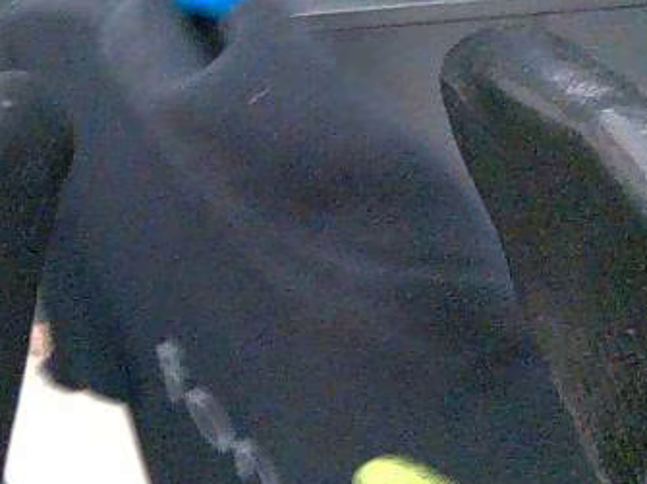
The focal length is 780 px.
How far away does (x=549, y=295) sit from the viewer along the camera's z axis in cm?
8.5

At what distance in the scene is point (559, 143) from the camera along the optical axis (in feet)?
0.248

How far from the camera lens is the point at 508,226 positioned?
0.092 m

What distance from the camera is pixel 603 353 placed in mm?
76

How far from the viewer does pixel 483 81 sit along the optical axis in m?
0.090

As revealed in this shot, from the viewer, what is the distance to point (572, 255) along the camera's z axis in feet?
0.257

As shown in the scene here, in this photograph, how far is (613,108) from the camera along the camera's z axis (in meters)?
0.071

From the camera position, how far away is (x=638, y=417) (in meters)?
0.073

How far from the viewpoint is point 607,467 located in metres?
0.079
